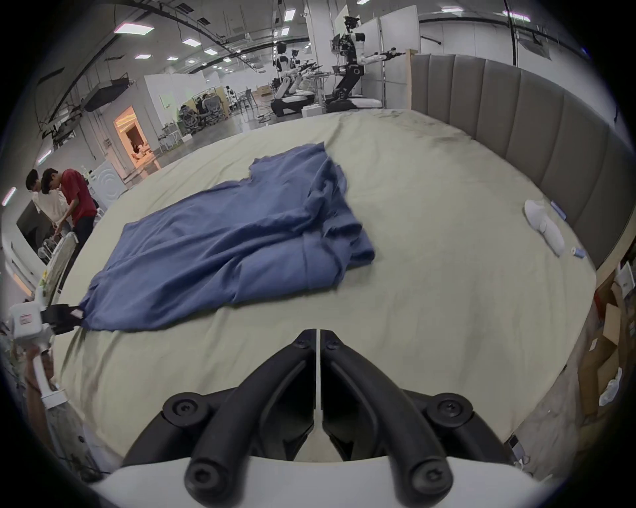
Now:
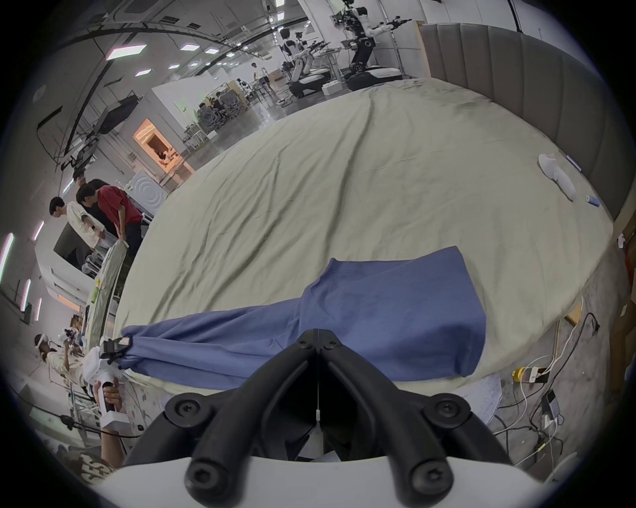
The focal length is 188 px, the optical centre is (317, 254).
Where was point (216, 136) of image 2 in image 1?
[191, 140]
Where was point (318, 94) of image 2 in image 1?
[297, 115]
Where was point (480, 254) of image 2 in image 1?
[445, 346]
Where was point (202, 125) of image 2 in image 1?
[181, 126]
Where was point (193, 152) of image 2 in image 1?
[165, 152]
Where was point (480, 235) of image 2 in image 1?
[449, 315]
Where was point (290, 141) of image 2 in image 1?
[239, 157]
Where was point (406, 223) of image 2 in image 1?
[342, 291]
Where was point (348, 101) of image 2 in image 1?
[317, 121]
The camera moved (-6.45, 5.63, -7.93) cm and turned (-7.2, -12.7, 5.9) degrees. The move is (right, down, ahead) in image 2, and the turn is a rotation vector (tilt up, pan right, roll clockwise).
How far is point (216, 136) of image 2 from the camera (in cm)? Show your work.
Match in image 1: (191, 140)
Lens distortion: too large to triangulate
Depth: about 439.5 cm
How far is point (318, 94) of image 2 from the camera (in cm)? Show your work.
Match in image 1: (297, 115)
Lens distortion: too large to triangulate
Depth: about 267.5 cm
